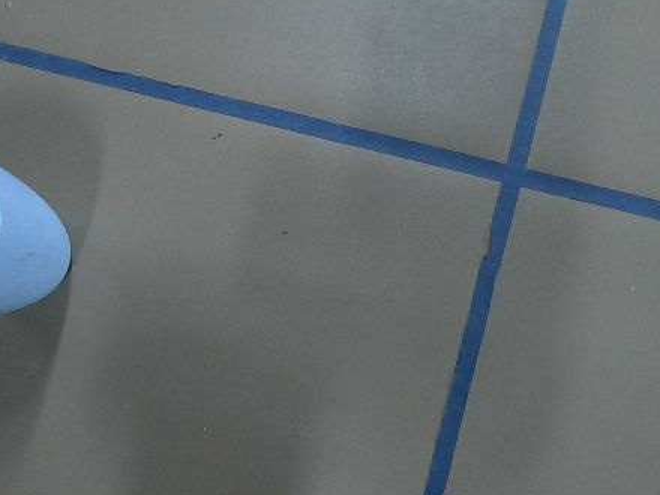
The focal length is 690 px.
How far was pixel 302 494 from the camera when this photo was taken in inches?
13.90

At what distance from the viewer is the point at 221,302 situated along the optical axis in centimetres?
36.5

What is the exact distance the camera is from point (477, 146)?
0.373m

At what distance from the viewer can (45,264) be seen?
0.325 metres

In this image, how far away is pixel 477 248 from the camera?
0.366 meters

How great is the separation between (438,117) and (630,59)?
10.6 cm

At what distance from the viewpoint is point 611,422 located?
0.355 m

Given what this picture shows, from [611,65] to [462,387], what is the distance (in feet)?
0.616

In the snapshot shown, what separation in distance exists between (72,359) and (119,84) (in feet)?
0.497

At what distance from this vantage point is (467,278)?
365mm

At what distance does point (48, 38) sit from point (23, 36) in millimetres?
15

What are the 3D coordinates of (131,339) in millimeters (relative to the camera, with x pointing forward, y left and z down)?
(364, 106, 49)

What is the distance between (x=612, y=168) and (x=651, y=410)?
125 millimetres

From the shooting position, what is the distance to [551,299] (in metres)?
0.363

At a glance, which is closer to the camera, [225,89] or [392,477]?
[392,477]

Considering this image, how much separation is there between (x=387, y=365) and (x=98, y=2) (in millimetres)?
256

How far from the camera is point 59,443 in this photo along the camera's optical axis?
35.8cm

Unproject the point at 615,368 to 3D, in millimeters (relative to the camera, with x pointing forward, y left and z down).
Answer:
(358, -145, 62)

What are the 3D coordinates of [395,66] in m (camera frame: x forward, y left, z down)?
(0.379, -0.035, -0.097)

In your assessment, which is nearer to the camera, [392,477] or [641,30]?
[392,477]
